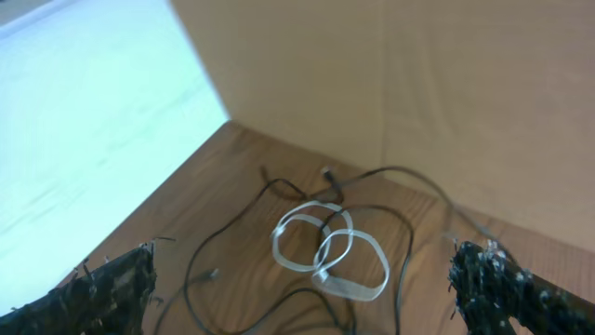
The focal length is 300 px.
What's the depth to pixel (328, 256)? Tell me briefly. 19.4 inches from the camera.
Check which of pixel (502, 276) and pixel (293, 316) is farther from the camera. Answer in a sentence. My answer is pixel (293, 316).
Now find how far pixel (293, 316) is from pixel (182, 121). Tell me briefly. 17.8 inches or so.
